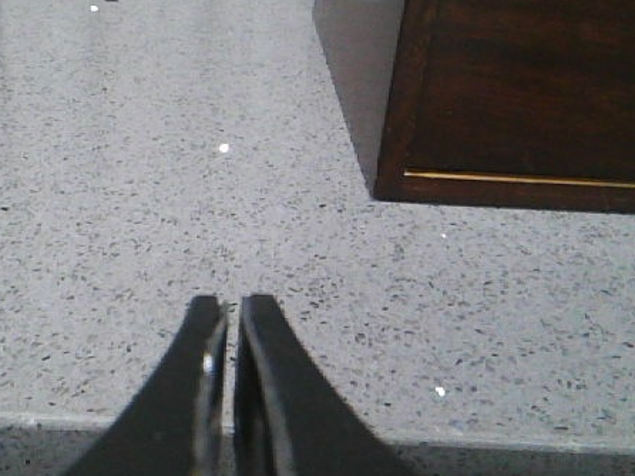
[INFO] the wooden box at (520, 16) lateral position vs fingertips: right: 10.7 centimetres
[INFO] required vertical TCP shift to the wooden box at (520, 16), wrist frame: up: 2.5 centimetres
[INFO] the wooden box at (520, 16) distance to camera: 25.9 centimetres
